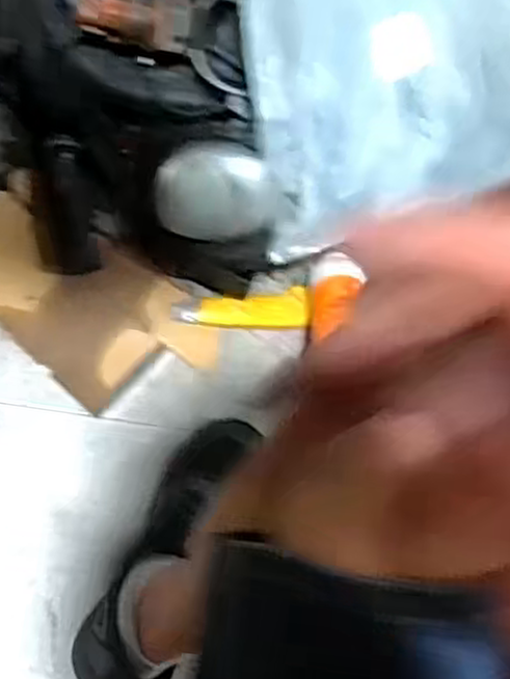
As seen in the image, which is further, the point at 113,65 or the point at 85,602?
the point at 113,65

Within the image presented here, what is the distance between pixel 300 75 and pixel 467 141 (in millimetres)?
168

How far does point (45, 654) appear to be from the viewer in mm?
679

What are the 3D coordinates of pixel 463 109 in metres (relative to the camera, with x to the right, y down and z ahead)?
(0.185, -0.200, 0.760)

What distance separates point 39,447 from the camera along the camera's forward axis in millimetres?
728

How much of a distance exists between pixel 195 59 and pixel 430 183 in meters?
0.255

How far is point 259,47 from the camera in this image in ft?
2.307

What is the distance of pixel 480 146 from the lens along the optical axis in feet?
2.501

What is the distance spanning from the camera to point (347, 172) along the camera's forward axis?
2.534 feet

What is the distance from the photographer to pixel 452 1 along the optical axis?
0.742m

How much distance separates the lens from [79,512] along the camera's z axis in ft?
2.366

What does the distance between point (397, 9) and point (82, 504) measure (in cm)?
52.7

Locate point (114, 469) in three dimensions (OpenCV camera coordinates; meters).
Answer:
(-0.138, 0.129, 0.733)

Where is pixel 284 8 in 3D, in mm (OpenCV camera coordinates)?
(20, -269, 701)

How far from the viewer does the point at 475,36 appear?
0.747 meters

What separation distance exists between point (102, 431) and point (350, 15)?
43.1 cm

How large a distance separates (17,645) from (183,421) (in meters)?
0.267

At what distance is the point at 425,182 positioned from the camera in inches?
30.65

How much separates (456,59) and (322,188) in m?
0.155
